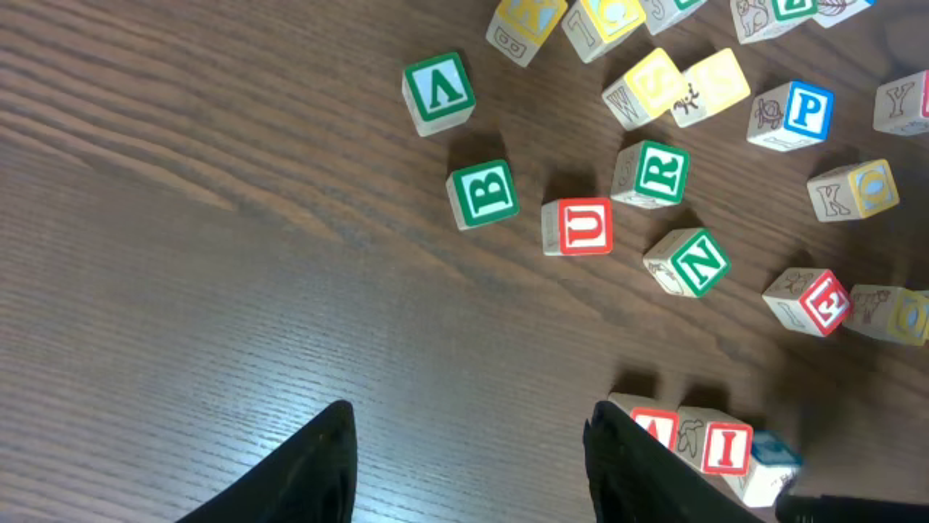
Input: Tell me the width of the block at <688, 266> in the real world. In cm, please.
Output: 4.0 cm
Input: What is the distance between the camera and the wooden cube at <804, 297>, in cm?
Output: 27.6 cm
